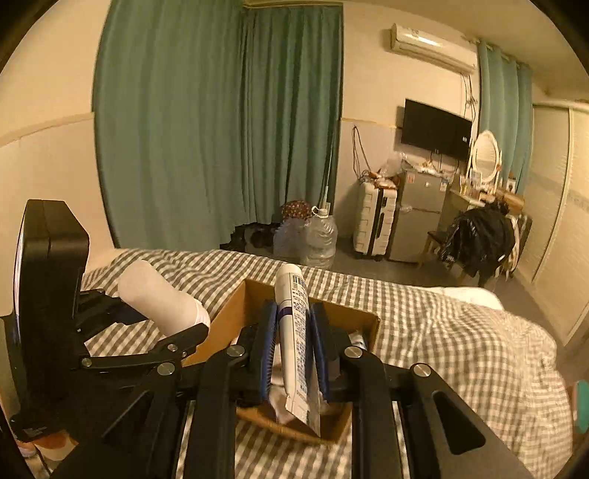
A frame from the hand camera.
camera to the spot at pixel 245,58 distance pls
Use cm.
163 cm
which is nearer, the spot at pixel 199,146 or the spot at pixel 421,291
the spot at pixel 421,291
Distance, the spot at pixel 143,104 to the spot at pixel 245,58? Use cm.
140 cm
